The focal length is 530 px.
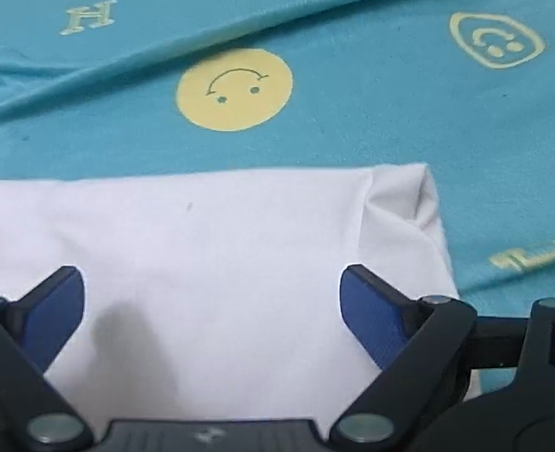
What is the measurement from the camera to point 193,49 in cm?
30.7

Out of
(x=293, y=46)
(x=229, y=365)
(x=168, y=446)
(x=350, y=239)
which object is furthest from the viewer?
(x=293, y=46)

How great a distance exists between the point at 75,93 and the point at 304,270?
0.628ft

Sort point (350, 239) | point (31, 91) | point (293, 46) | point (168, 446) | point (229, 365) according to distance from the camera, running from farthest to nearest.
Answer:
point (293, 46)
point (31, 91)
point (350, 239)
point (229, 365)
point (168, 446)

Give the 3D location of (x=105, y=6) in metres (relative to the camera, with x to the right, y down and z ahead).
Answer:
(-0.133, -0.170, 0.374)

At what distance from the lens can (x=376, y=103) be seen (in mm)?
292

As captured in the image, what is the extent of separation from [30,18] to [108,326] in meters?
0.311

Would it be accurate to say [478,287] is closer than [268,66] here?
Yes

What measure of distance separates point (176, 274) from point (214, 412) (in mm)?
58

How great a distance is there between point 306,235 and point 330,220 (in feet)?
0.037

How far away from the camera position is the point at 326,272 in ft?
0.649

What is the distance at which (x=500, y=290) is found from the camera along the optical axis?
0.712ft

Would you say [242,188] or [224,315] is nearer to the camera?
[224,315]

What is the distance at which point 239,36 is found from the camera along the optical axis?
12.47 inches

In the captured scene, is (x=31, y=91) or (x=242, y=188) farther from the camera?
(x=31, y=91)

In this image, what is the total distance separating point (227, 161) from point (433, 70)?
0.148 metres

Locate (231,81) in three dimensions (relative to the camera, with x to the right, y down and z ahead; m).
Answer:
(-0.027, -0.084, 0.302)

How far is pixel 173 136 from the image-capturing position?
279 millimetres

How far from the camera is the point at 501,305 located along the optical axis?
21.2cm

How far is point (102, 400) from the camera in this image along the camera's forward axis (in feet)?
0.568

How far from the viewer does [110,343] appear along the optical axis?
0.613 ft

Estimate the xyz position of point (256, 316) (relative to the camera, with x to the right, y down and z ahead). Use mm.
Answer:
(-7, 33, 191)

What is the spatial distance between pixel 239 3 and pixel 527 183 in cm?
23.3
